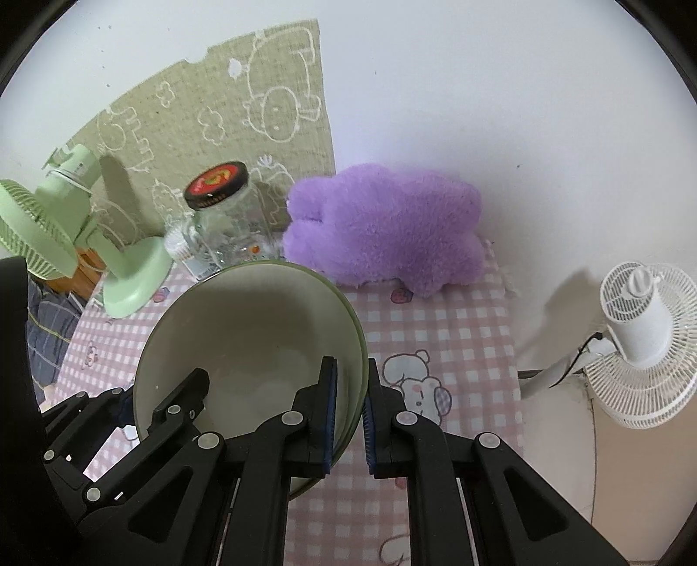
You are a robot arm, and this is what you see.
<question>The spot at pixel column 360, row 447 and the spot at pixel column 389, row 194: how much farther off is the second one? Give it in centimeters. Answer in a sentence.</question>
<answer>My estimate is 3.6 centimetres.</answer>
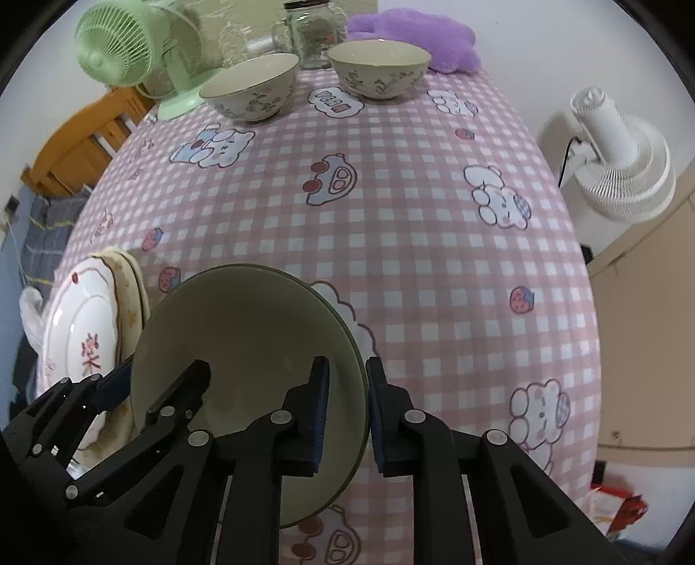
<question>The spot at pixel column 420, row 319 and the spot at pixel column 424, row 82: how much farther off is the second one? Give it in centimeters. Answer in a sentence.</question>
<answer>My estimate is 11.1 centimetres.</answer>
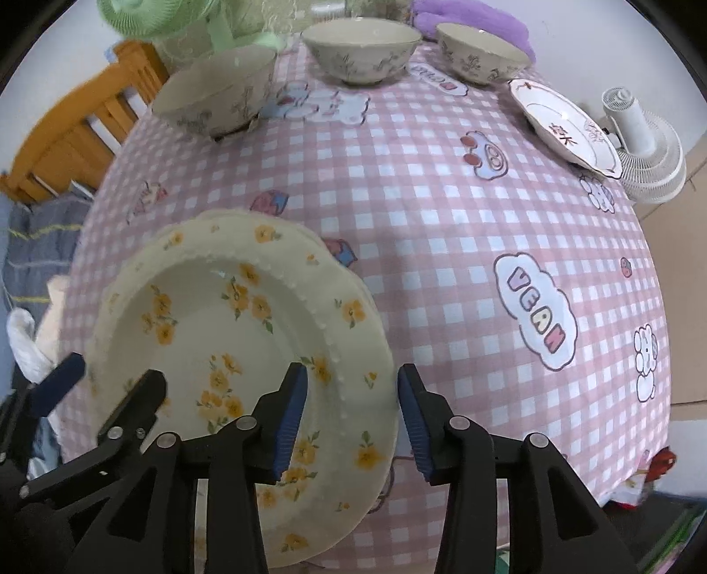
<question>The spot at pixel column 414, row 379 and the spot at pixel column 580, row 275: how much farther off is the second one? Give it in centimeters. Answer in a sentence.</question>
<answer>My estimate is 8.1 centimetres.</answer>
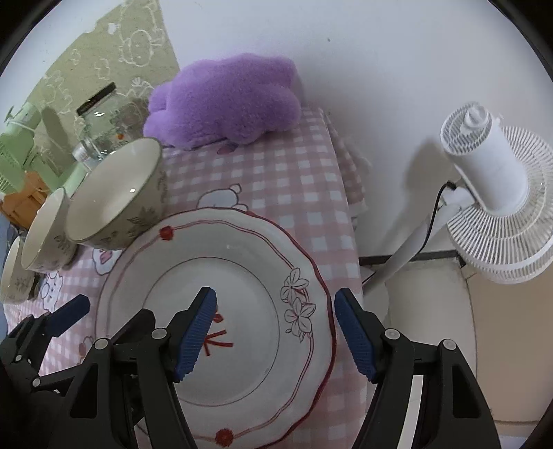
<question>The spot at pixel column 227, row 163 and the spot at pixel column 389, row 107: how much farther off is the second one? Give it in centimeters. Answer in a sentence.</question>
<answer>My estimate is 4.6 centimetres.</answer>
